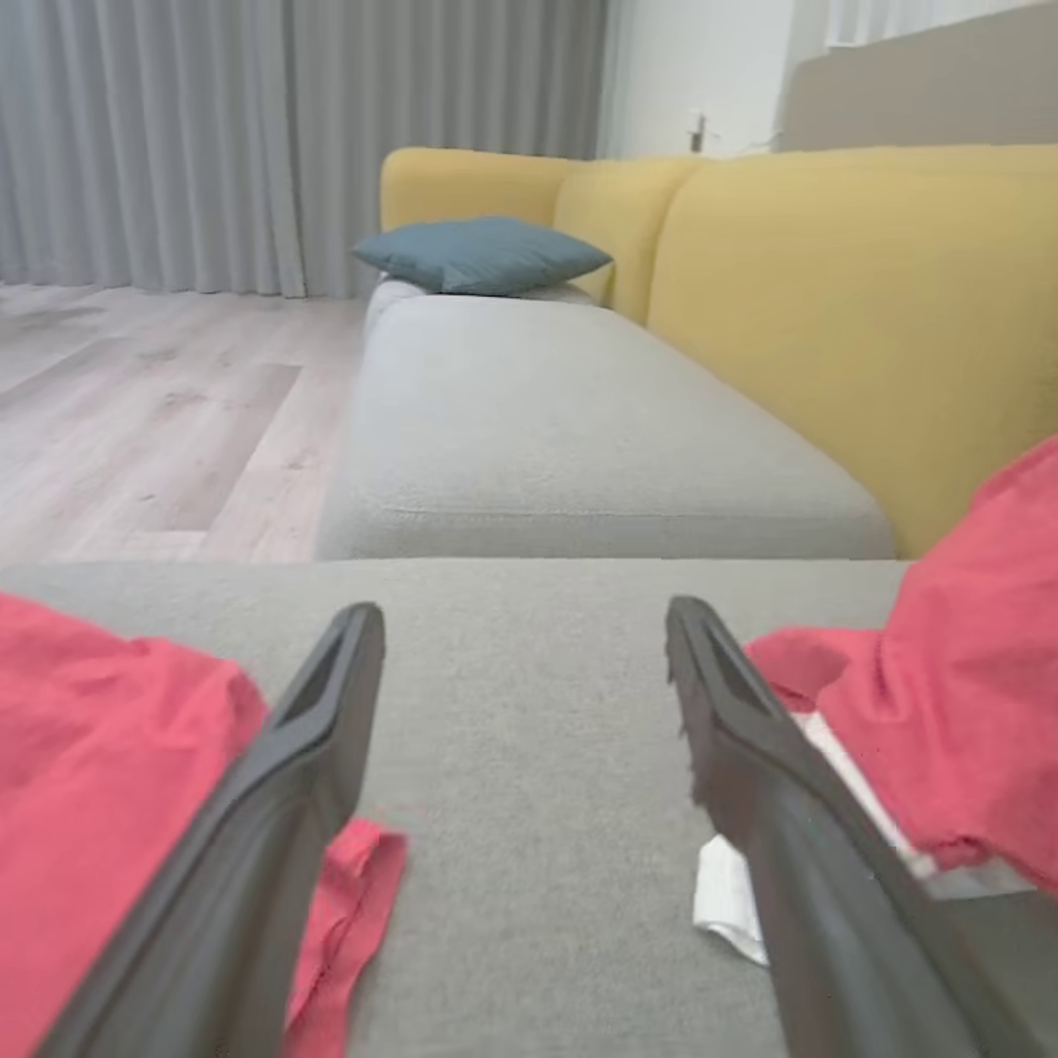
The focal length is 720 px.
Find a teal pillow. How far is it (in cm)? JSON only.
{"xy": [491, 254], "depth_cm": 163.3}
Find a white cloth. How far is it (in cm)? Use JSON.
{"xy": [726, 894], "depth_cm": 23.9}
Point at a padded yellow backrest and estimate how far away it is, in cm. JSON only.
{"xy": [941, 299], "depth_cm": 71.3}
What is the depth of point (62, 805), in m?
0.229
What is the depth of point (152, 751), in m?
0.231
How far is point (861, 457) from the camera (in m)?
0.825
